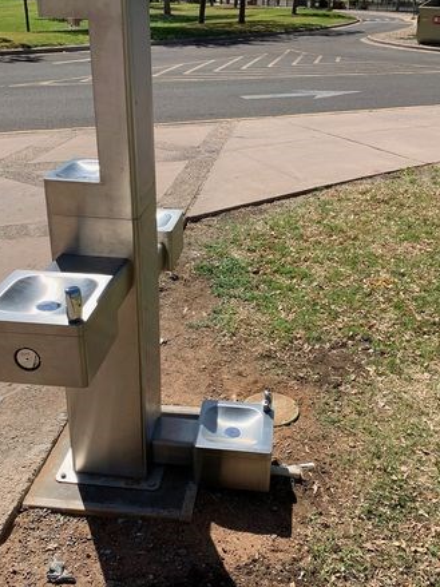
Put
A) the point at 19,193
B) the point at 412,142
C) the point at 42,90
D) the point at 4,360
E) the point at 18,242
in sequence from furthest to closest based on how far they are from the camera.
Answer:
1. the point at 42,90
2. the point at 412,142
3. the point at 19,193
4. the point at 18,242
5. the point at 4,360

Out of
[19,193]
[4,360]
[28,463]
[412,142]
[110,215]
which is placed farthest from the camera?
[412,142]

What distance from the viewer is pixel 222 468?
8.19ft

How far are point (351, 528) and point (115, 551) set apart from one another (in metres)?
0.84

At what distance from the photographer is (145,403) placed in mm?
2434

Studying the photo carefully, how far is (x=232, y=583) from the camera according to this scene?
7.05 feet

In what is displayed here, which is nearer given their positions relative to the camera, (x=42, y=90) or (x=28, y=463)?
(x=28, y=463)

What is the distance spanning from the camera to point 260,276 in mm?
4339

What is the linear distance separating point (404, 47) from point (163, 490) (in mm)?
24415

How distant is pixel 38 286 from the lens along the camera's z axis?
1.97 m

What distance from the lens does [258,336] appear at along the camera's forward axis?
362 cm

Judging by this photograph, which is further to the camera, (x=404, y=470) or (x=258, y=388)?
(x=258, y=388)

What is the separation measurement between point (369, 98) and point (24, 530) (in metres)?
11.0

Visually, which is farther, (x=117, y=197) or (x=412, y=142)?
(x=412, y=142)

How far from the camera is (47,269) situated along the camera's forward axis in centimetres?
209

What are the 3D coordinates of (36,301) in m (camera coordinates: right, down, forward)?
(-0.53, 0.02, 1.90)

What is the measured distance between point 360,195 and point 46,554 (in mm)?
4454

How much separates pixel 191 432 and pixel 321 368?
3.36 ft

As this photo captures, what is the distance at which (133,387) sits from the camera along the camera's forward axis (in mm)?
2379

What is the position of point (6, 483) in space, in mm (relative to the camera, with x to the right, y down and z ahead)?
(-810, 719, 2486)

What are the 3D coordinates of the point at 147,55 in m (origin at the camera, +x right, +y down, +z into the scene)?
(-0.24, -0.78, 2.12)

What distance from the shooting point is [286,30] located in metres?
30.1

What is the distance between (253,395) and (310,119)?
7.07 metres
